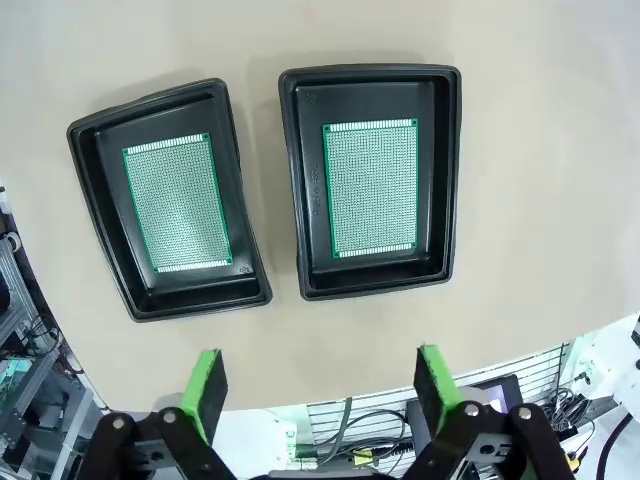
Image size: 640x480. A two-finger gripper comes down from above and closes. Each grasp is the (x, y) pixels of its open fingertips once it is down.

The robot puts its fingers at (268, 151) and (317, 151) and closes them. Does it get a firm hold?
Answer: Yes

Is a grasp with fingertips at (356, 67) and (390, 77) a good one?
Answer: No

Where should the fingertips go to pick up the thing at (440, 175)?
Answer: [[279, 194], [316, 195]]

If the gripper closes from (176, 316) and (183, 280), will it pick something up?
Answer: Yes

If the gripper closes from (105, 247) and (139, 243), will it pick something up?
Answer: Yes

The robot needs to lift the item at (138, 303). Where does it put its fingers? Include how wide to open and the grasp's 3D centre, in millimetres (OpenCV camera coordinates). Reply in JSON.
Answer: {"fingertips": [[144, 89], [157, 123]], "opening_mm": 30, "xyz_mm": [-134, -110, 250]}

